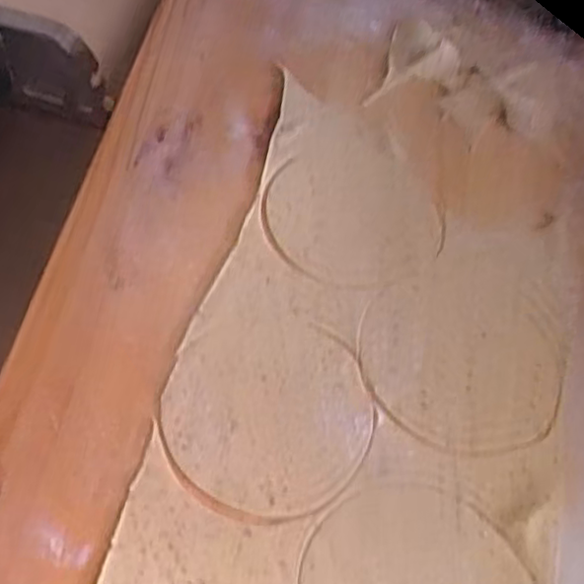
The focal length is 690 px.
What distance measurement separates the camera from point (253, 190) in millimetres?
549

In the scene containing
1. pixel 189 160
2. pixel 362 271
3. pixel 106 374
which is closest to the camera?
pixel 106 374

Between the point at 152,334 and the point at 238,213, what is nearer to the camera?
the point at 152,334

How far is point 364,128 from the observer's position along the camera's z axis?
0.590 metres

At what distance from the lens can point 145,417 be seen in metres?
0.442

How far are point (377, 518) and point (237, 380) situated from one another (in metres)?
0.124

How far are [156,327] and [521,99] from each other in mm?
384

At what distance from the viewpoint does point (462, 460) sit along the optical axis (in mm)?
444

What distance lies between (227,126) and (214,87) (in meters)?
0.048

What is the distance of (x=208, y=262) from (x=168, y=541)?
195 millimetres

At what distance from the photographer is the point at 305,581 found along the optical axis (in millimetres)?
398

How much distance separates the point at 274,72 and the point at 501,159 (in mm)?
216

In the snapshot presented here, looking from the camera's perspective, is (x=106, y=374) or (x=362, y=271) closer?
(x=106, y=374)

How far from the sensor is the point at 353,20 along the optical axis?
69.3 cm

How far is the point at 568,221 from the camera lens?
55.0cm

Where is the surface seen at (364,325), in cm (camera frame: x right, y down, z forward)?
(5.1, 2.3, 49.0)

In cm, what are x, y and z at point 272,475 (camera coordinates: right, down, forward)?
(-1.2, 11.4, 42.8)

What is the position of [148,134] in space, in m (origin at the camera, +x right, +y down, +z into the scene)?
(-0.118, -0.130, 0.572)

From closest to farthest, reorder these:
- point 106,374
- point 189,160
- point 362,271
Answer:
1. point 106,374
2. point 362,271
3. point 189,160

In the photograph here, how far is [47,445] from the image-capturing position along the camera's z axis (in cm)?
42.8

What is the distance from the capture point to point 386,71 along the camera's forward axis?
0.628 m

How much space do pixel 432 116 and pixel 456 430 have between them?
28.5 cm

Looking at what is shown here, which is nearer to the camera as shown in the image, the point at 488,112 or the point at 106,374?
the point at 106,374
